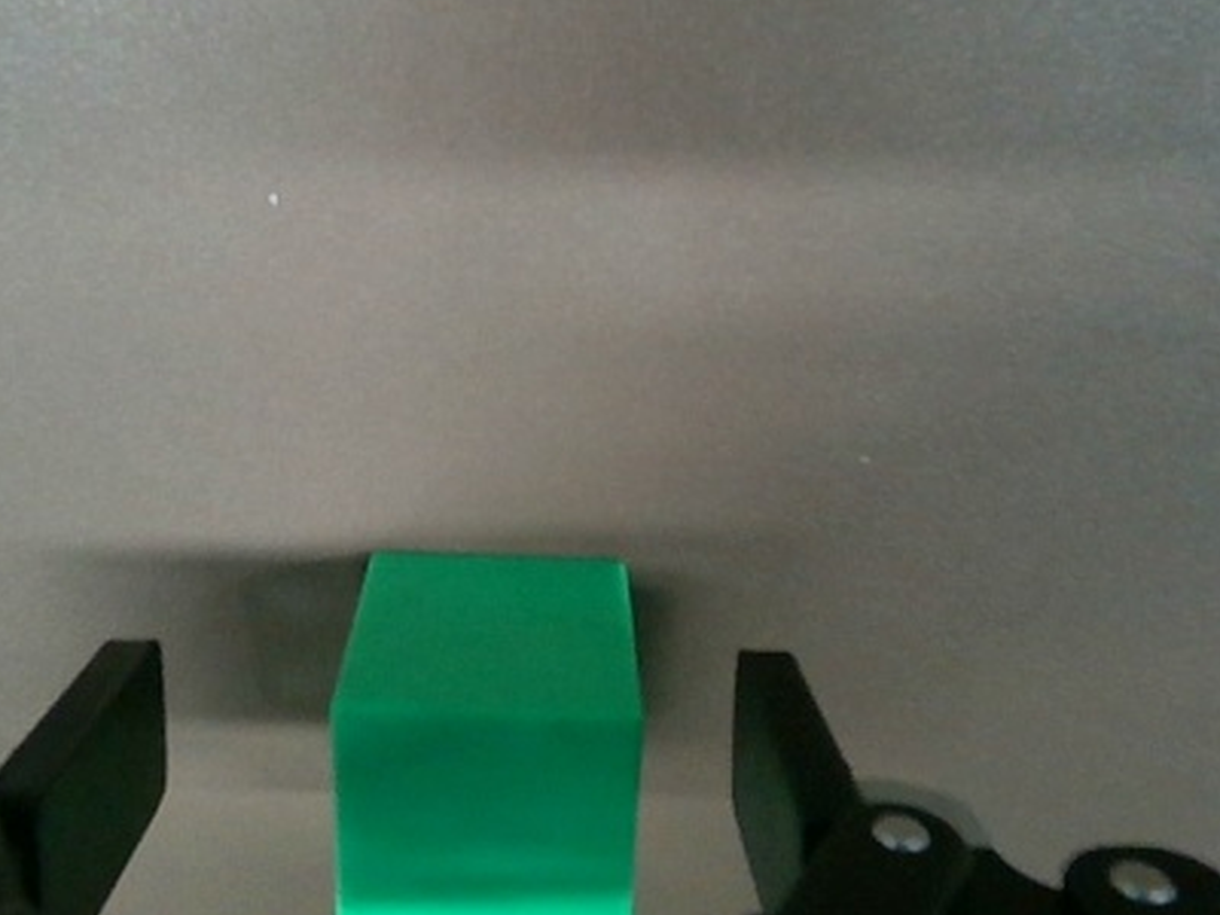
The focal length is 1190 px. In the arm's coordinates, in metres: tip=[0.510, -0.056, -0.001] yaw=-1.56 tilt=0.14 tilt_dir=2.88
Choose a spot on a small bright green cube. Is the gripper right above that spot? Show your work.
Small bright green cube: at (480, 794)
Spot straight below the gripper: (447, 740)
Gap right in the image ≈ 0.008 m
Gap up in the image ≈ 0.016 m (measured in the arm's xy plane; from this camera angle, the point appears below the landing spot)
Image right, in the arm's axes = (cos(yaw), sin(yaw)) = (cos(-1.56), sin(-1.56)) = (0.011, -1.000)
Image up, in the arm's axes = (-sin(yaw), cos(yaw)) = (1.000, 0.011)
Move = gap right × image right + gap up × image up = 0.008 × (0.011, -1.000) + 0.016 × (1.000, 0.011) = (0.016, -0.008) m
Target = tip + move = (0.510, -0.056) + (0.016, -0.008) = (0.526, -0.064) m
Length of the move = √(0.016² + (-0.008)²) = 0.018 m
Lined up (within 0.02 m)? 0.018 < 0.02, so yes
